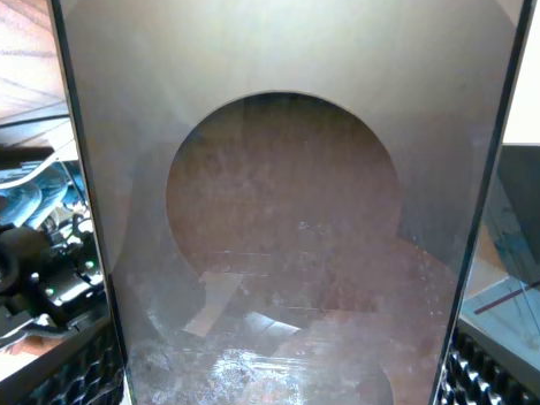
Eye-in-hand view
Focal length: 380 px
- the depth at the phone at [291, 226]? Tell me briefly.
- The distance from the camera to the phone at [291, 226] is 7.8 cm.
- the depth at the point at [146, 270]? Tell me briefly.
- The distance from the camera to the point at [146, 270] is 8.4 cm.
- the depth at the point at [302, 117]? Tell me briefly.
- The distance from the camera to the point at [302, 117] is 6.9 cm.
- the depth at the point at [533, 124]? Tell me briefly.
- The distance from the camera to the point at [533, 124] is 62.3 cm.
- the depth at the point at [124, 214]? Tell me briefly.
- The distance from the camera to the point at [124, 214] is 7.9 cm.
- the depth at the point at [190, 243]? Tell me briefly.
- The distance from the camera to the point at [190, 243] is 8.1 cm.
